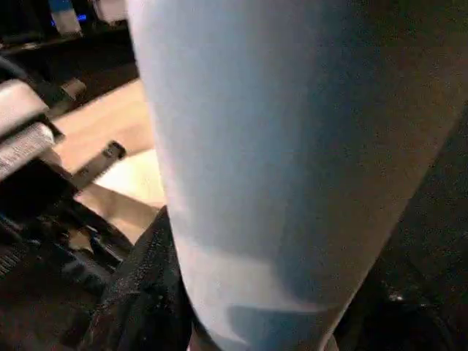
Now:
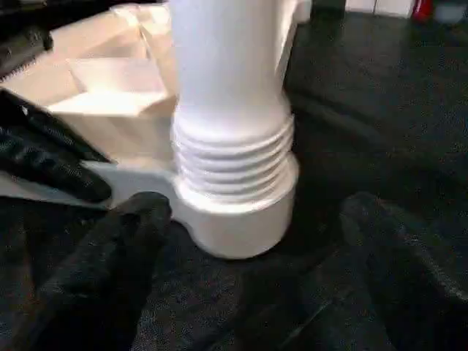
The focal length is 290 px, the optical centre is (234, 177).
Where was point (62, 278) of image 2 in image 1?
on the gripper
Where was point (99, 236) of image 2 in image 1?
on the gripper
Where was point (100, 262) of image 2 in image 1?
on the gripper
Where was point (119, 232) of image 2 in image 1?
on the gripper
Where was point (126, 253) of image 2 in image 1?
on the gripper
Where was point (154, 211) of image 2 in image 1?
on the gripper
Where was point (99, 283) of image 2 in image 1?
on the gripper
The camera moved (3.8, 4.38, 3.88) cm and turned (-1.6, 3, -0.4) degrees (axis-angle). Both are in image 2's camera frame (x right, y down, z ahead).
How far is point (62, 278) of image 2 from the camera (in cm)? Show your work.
In image 1: it moves with the camera, so can't triangulate
Estimated depth ≈ 5.9 cm
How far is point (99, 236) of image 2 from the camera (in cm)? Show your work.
In image 1: it moves with the camera, so can't triangulate
Estimated depth ≈ 7.0 cm
